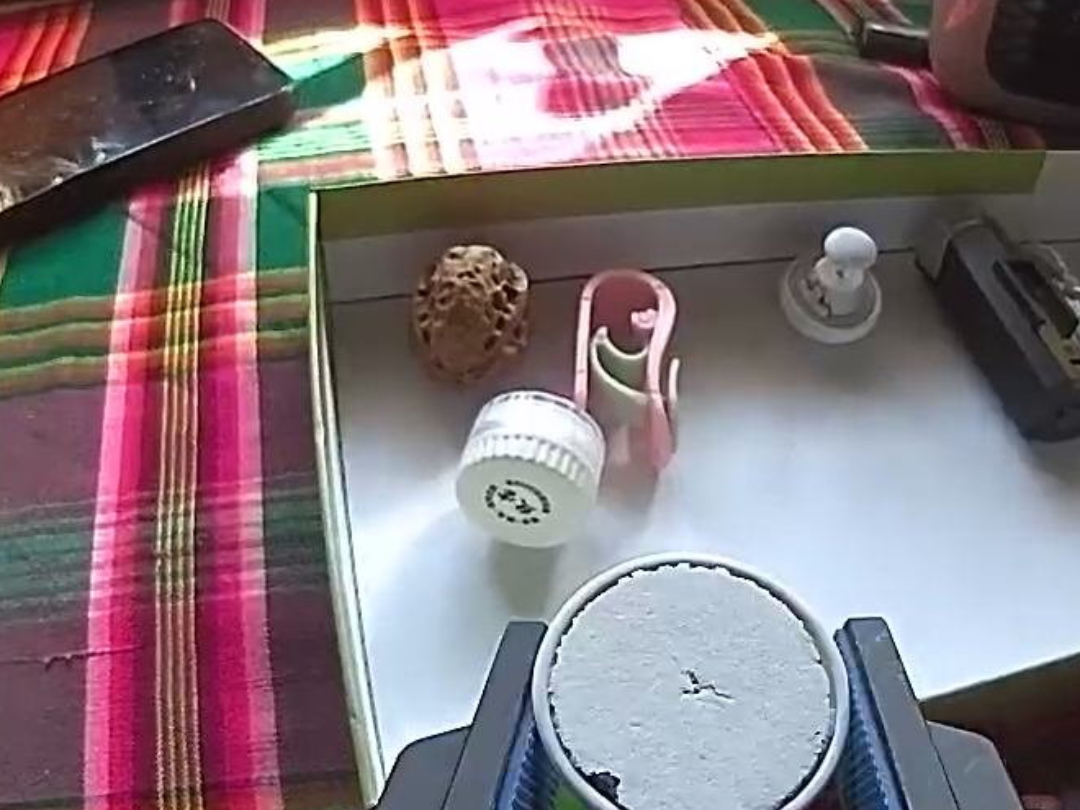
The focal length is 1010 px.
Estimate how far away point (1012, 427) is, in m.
0.245
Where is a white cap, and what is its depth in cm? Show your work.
Location: (524, 480)
Edges: (512, 543), (549, 393)
Apparent size = sqrt((549 - 512)^2 + (543 - 393)^2) = 154 px
True size ≈ 3.0 cm
Depth = focal length * true size / apparent size = 1010 * 3.0 / 154 = 19.7 cm
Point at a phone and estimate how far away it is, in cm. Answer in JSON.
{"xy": [187, 95], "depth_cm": 27.8}
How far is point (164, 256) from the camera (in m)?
0.243
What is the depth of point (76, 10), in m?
0.336
